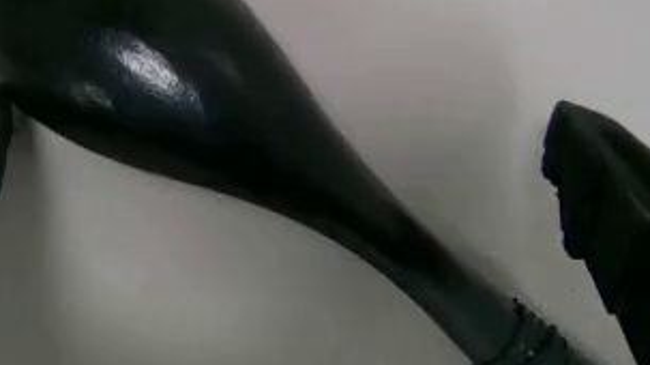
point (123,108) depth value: 10 centimetres
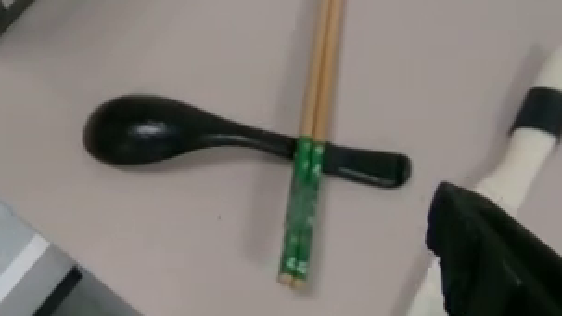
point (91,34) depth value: 33 centimetres
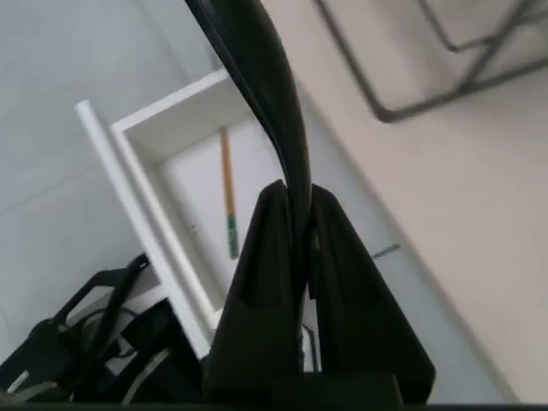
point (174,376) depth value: 75 centimetres
